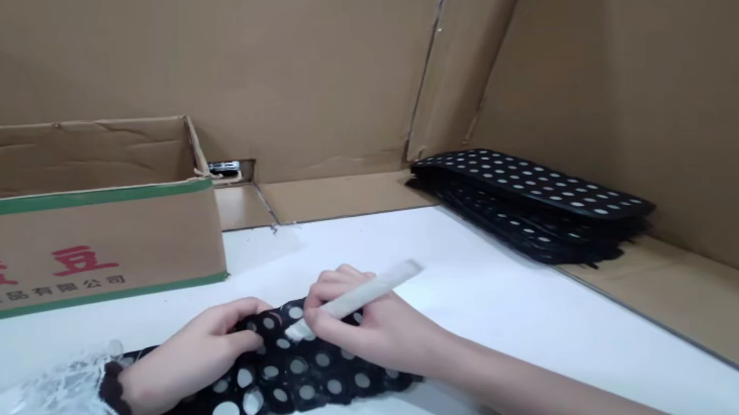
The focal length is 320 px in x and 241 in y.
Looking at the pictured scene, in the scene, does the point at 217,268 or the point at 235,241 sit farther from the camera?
the point at 235,241

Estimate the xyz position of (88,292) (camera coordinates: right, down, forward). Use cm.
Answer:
(-26.6, 11.1, 25.0)

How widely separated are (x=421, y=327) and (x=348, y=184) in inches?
17.37

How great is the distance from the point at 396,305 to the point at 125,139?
0.49m

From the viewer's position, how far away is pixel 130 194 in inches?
8.23

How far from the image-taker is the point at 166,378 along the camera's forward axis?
166 millimetres

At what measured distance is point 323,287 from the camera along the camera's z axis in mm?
243

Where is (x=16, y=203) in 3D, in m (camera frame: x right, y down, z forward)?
(-0.246, -0.003, 0.169)

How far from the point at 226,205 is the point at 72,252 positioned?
28.1cm

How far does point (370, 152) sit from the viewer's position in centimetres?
66.8

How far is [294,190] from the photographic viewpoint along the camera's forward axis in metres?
0.58

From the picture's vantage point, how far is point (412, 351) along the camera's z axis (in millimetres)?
215

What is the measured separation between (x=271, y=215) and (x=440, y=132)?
43.0cm

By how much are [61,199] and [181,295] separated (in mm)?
174

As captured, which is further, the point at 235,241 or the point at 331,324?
the point at 235,241

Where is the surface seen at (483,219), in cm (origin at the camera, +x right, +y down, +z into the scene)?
(14.8, 2.0, 49.9)

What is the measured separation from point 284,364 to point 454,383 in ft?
0.39

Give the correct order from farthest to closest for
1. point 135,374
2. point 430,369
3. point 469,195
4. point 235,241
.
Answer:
point 469,195 → point 235,241 → point 430,369 → point 135,374

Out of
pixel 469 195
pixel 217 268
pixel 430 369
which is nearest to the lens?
pixel 430 369

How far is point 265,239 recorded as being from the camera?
41.9 cm

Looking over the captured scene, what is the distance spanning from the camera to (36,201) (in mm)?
177

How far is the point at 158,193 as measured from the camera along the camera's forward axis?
0.22 metres
